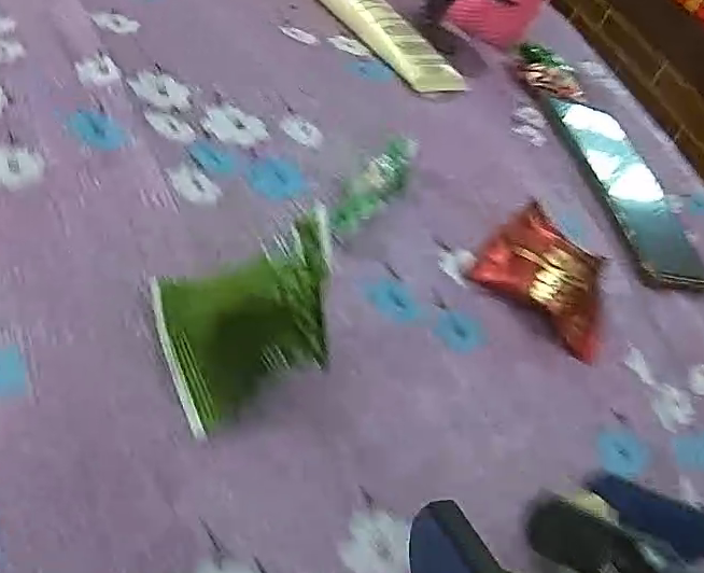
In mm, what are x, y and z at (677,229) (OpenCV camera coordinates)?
(219, -39, 401)

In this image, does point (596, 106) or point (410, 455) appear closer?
point (410, 455)

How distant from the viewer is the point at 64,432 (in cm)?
15.9

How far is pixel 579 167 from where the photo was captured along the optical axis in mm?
404

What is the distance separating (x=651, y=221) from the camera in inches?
15.35

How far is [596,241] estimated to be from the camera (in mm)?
355

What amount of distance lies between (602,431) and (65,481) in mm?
206

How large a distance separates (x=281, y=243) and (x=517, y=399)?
106mm

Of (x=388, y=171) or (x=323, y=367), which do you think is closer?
(x=323, y=367)

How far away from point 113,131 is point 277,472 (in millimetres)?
147

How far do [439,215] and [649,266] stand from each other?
0.471ft

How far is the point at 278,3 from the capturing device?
0.388 metres

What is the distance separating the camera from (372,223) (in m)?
0.275

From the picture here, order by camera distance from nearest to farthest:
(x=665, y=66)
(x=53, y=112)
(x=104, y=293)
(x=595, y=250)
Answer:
1. (x=104, y=293)
2. (x=53, y=112)
3. (x=595, y=250)
4. (x=665, y=66)

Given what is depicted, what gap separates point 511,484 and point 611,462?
59 millimetres

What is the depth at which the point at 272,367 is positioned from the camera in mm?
199

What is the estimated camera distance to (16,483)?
0.471ft

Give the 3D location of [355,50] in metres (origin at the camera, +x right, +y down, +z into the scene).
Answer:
(0.007, -0.143, 0.385)

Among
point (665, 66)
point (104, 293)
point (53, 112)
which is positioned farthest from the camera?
point (665, 66)

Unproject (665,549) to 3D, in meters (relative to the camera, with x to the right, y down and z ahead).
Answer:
(0.090, 0.068, 0.157)

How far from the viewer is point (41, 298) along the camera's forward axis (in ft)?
0.594

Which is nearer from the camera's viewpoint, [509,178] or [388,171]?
[388,171]

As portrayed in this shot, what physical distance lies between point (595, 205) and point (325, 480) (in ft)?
0.898
